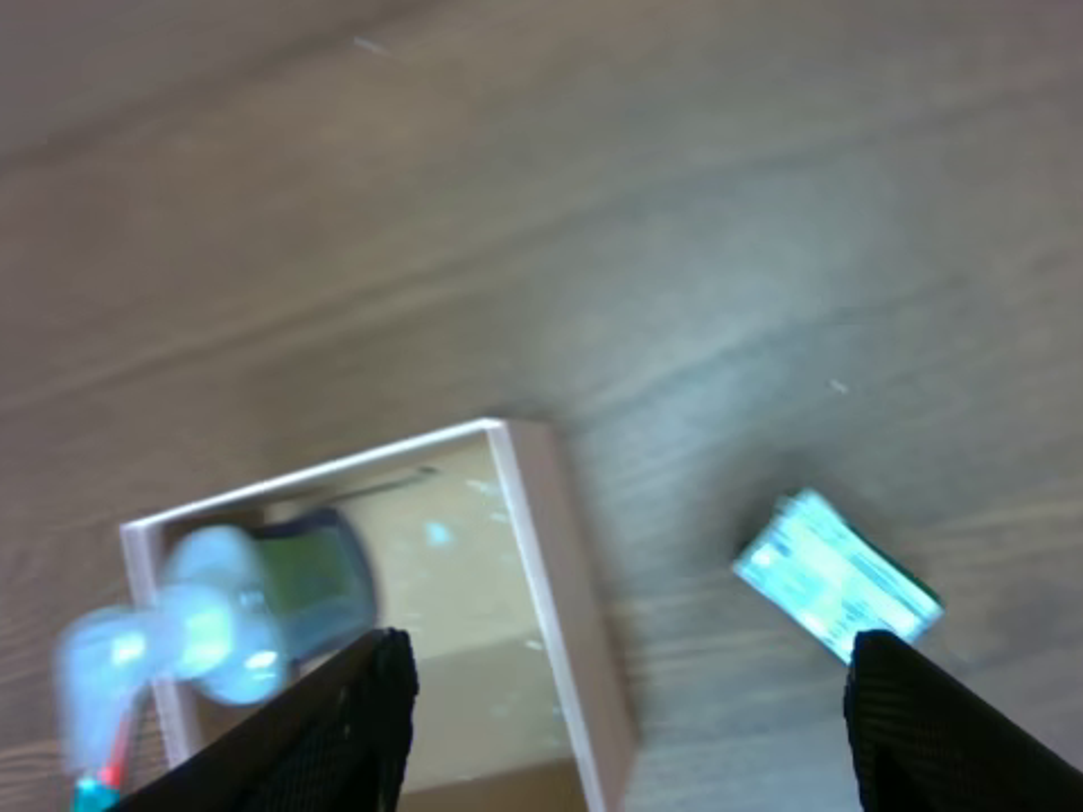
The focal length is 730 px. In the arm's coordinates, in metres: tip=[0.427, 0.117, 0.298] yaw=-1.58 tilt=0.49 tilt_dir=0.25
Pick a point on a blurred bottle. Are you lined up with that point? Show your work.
Blurred bottle: at (222, 621)
Spot straight below the gripper: (696, 490)
Gap right in the picture ≈ -0.201 m
Gap up in the picture ≈ -0.052 m
Picture right, in the arm's axes = (cos(yaw), sin(yaw)) = (cos(-1.58), sin(-1.58)) = (-0.009, -1.000)
Picture up, in the arm's axes = (-sin(yaw), cos(yaw)) = (1.000, -0.009)
Move = gap right · picture right + gap up · picture up = -0.201 · (-0.009, -1.000) + (-0.052) · (1.000, -0.009) = (-0.050, 0.201) m
Goal = tip + move = (0.427, 0.117) + (-0.050, 0.201) = (0.377, 0.318) m
Length of the move = √((-0.050)² + 0.201²) = 0.207 m
Lined up (within 0.02 m)? 0.207 ≥ 0.02, so no
